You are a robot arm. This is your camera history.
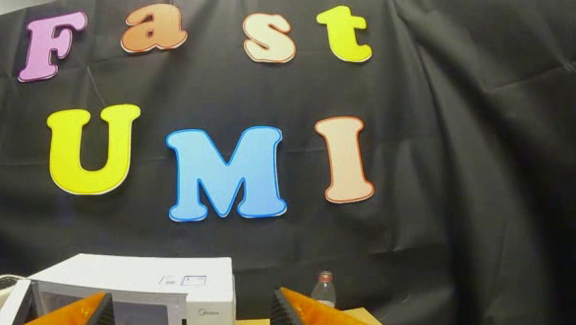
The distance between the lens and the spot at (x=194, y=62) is 94.8 cm.
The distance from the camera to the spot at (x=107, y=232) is 79.0 cm.
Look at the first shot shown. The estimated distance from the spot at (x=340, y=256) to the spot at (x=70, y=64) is 114.9 cm.
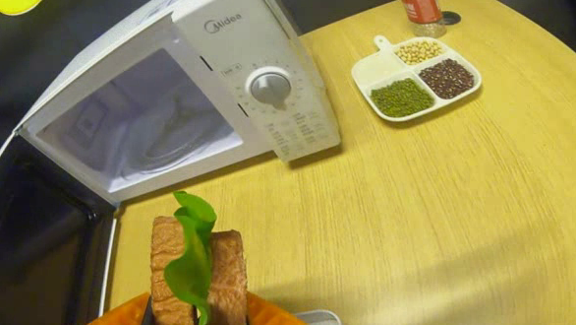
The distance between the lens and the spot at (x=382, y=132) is 38.3 cm.
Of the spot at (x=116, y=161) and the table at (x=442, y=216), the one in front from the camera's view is the table at (x=442, y=216).
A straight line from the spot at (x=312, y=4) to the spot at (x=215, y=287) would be 64.6 cm long.
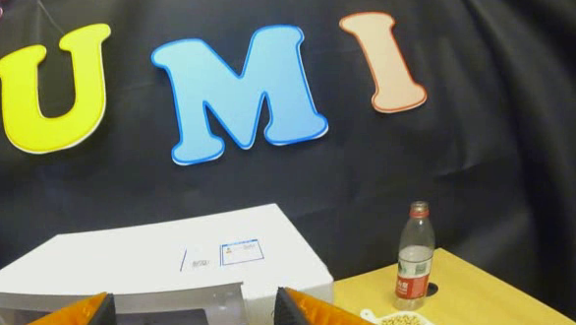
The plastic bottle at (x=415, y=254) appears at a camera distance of 48.2 cm.
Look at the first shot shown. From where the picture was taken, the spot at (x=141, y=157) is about 85.4 cm away.
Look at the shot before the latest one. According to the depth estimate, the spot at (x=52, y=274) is 29.8 cm from the camera.
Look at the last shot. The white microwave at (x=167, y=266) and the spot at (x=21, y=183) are 51.9 cm apart.
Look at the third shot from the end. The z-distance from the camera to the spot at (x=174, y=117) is 90.0 cm.
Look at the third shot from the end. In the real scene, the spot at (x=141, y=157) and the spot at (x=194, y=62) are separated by 39.1 cm, point to point.
